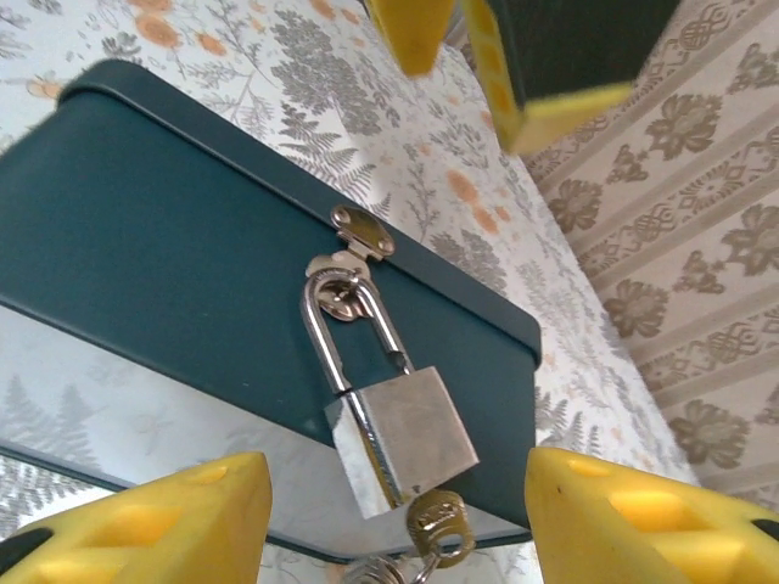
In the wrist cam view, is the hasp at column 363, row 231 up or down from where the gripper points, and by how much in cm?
up by 2.7
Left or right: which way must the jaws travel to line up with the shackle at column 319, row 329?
left
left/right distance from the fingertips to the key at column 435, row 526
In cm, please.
right by 0.9
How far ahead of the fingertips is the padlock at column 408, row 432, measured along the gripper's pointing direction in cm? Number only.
1.4
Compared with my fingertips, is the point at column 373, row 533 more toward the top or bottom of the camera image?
bottom
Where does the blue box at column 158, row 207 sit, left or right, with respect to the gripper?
left
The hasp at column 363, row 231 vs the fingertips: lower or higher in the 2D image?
higher
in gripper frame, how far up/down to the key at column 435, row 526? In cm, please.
down by 2.8
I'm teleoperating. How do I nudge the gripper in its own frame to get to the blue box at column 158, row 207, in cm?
left by 5.8 / up by 4.2 / forward by 4.4
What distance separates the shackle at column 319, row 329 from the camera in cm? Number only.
11.6
